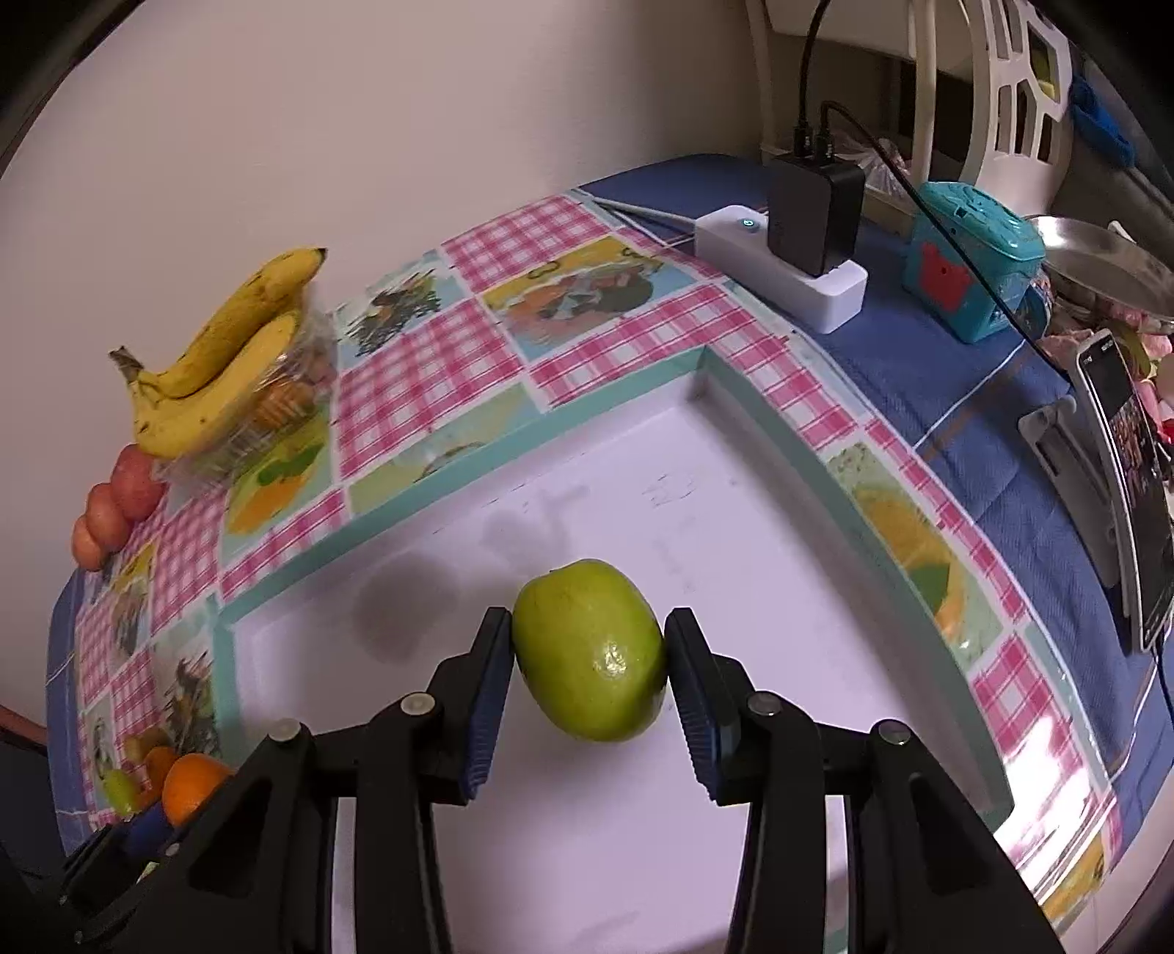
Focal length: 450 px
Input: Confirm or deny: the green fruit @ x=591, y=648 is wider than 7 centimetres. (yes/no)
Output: no
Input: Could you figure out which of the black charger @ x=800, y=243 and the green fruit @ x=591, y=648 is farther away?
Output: the black charger
